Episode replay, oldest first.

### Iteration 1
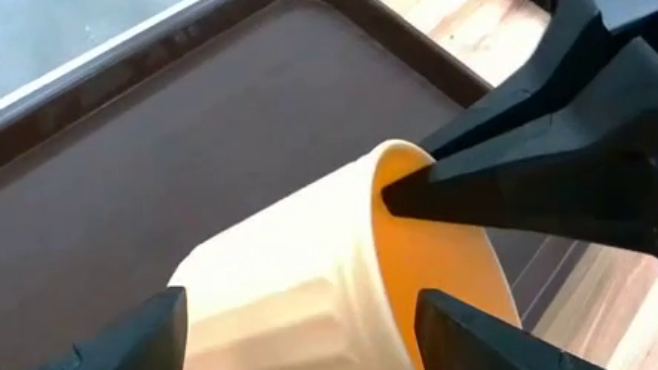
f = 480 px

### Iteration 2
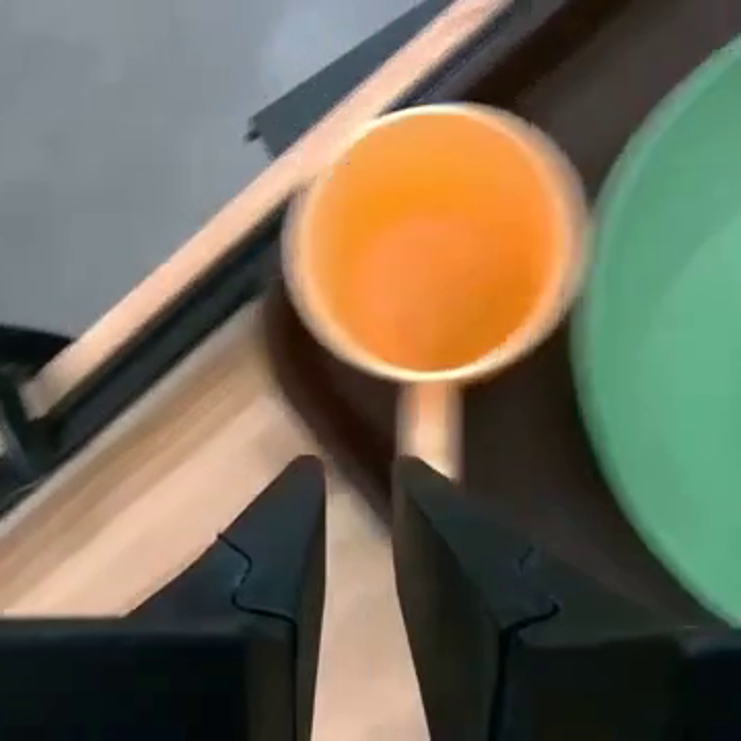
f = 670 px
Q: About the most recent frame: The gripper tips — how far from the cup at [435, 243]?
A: 17.4 centimeters
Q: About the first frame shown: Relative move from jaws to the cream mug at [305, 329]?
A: 0.1 centimeters left, 0.1 centimeters down, 0.4 centimeters back
